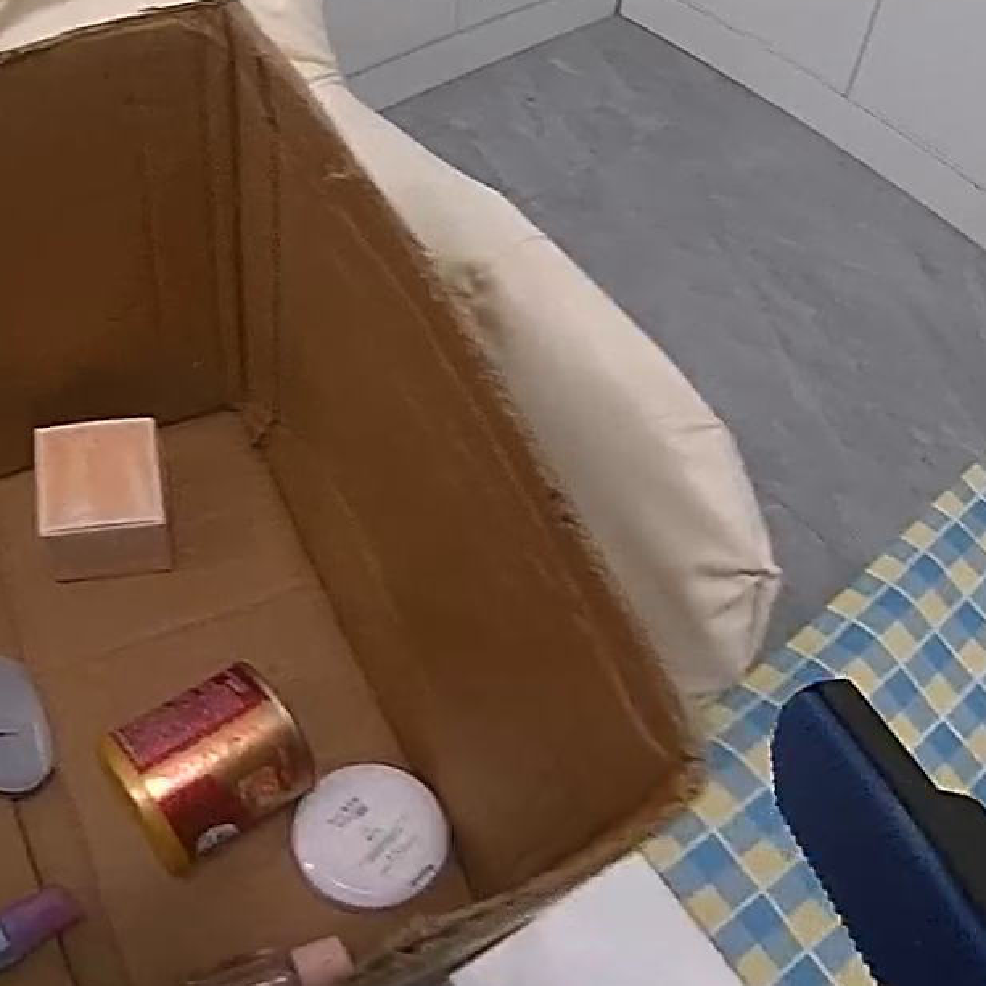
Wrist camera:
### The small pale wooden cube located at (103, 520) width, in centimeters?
Around 5.1 cm, I'd say.

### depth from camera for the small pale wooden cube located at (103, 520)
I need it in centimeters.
I'd say 37.4 cm.

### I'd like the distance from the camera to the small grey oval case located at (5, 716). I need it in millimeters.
Estimated at 352 mm.

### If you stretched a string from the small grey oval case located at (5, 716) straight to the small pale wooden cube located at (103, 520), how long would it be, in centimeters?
About 8.7 cm.

